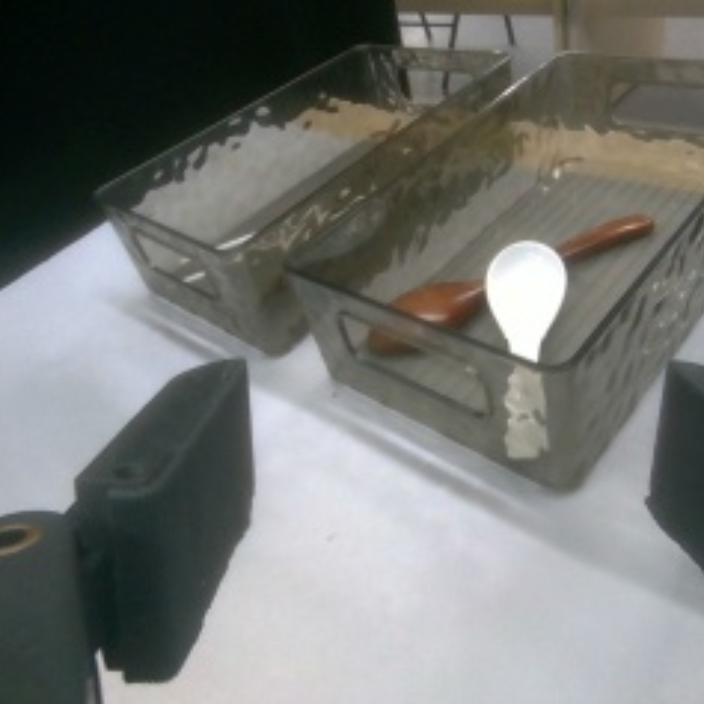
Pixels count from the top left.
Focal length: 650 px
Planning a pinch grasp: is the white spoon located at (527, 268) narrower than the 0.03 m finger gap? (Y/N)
N

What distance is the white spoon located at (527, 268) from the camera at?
0.349 m or so.

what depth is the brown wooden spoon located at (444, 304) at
The camera is 0.349 m from the brown wooden spoon located at (444, 304).

